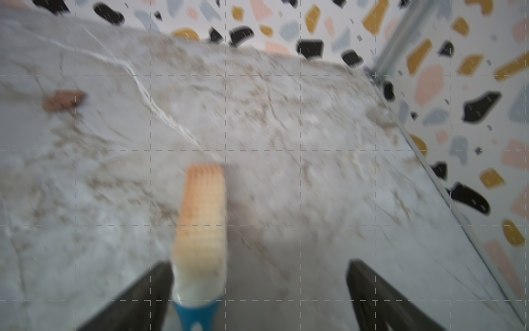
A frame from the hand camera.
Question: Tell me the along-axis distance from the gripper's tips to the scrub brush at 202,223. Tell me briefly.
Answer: Approximately 3.3 centimeters.

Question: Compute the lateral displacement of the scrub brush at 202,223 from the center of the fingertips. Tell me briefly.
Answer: Approximately 4.1 centimeters to the left.

